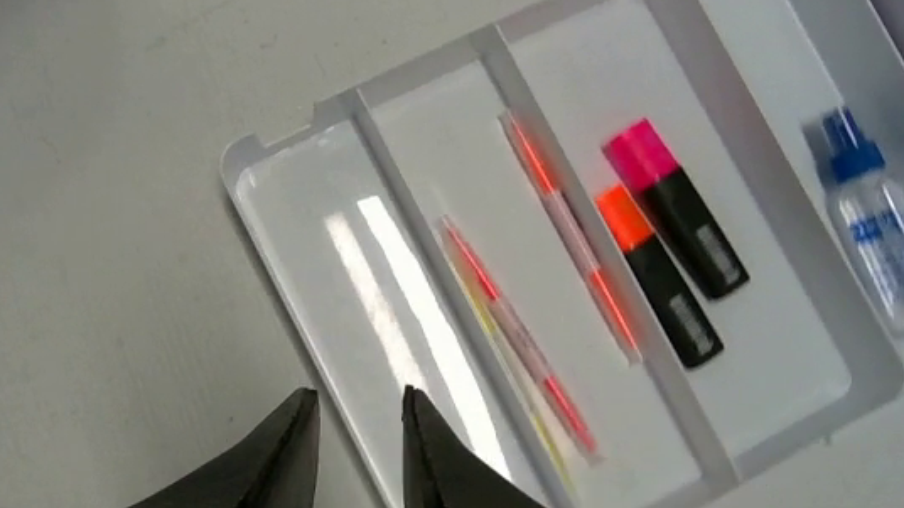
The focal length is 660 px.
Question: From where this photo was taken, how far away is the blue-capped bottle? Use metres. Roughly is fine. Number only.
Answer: 0.35

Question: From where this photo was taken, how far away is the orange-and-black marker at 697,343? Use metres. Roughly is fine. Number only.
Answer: 0.35

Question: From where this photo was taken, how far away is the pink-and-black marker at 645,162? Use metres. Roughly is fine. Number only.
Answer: 0.35

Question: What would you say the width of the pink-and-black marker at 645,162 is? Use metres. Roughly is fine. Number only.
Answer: 0.03

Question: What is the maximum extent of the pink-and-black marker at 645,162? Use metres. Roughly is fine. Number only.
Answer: 0.10

